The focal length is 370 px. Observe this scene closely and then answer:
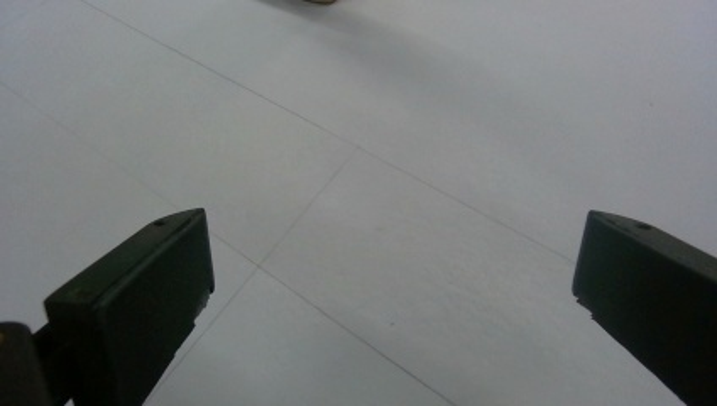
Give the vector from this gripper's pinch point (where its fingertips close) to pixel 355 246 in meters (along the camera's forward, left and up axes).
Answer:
(0.085, 0.010, -0.017)

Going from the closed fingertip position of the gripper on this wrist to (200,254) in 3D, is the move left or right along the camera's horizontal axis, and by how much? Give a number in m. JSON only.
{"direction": "left", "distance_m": 0.046}

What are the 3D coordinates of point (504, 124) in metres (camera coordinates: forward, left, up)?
(0.234, -0.094, 0.050)

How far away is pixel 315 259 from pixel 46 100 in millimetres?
225

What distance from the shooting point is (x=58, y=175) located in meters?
0.22

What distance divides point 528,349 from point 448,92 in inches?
6.43

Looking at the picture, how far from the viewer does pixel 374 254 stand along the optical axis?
0.20 metres

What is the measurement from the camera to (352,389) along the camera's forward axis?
0.17 metres

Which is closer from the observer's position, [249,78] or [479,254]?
[479,254]

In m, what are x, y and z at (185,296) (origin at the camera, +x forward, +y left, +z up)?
(0.079, 0.037, -0.020)

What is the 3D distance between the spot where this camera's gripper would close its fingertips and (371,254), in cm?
8.6

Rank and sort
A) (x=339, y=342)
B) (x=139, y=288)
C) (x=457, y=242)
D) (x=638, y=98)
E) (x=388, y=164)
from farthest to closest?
(x=638, y=98) → (x=388, y=164) → (x=457, y=242) → (x=339, y=342) → (x=139, y=288)

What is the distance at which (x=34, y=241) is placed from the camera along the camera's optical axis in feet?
0.66

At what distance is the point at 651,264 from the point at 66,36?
0.38 meters

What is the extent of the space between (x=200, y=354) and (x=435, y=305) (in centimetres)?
11.5

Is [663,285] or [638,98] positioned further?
[638,98]

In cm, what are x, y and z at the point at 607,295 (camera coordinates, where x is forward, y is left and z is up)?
(8.3, -5.7, -2.1)

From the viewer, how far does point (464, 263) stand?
0.19 metres

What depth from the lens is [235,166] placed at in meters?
0.22

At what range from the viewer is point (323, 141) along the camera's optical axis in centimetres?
23.1

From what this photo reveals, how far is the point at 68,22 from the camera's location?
11.48 inches

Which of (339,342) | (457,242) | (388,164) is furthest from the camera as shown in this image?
(388,164)

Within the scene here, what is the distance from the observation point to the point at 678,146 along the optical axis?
0.734ft

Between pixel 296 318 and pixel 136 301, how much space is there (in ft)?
0.41

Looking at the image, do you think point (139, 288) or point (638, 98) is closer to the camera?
point (139, 288)

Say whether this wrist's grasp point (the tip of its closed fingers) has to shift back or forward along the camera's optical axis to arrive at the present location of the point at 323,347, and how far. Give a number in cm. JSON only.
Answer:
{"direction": "forward", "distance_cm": 6.2}

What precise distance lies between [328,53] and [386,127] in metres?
0.08
